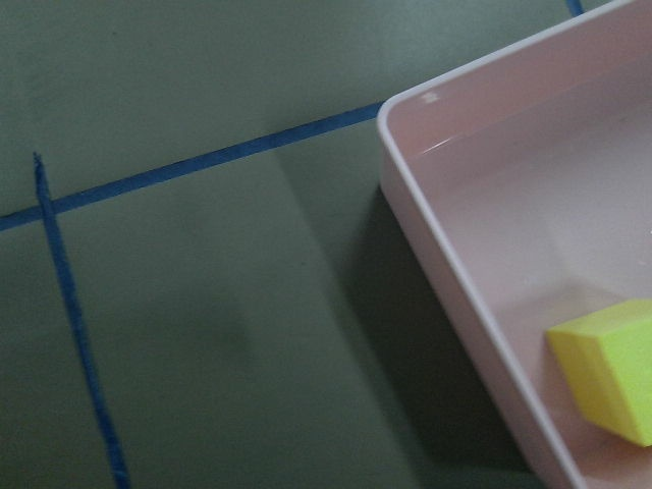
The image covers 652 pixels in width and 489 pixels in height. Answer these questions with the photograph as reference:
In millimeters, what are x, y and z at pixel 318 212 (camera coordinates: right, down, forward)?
(-6, -24, 325)

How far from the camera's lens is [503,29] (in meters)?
0.343

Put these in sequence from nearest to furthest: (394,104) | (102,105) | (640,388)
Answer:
(394,104)
(640,388)
(102,105)

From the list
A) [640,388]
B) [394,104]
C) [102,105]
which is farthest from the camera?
[102,105]

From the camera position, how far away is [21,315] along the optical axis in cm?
31.7

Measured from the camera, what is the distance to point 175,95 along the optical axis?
33.6 cm

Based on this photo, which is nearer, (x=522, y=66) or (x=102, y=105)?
(x=522, y=66)

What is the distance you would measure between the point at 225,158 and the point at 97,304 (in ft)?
0.429

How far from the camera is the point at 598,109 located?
33.4cm

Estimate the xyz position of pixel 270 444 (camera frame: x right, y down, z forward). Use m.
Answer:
(-0.036, 0.128, 0.306)

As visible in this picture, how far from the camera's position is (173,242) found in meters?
0.323

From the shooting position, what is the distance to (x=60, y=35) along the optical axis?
34.2cm

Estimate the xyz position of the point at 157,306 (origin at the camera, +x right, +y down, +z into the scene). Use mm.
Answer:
(-113, 39, 317)

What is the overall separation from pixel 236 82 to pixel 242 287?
0.480 feet

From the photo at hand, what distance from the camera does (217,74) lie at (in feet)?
1.110

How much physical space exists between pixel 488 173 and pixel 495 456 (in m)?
0.187

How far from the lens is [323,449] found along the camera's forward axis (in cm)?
30.5

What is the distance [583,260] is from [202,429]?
27.7cm

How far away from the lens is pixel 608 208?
0.325 meters

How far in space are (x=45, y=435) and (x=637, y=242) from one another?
415 mm

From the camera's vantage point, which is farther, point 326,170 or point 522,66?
point 326,170

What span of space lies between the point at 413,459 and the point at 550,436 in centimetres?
11.4

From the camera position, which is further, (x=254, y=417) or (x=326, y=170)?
(x=326, y=170)
